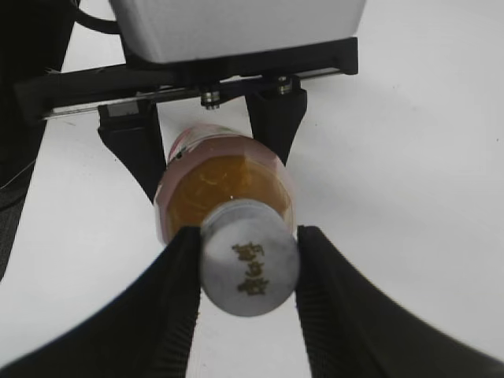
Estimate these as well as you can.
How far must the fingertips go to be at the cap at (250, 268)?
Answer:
About 1.7 centimetres.
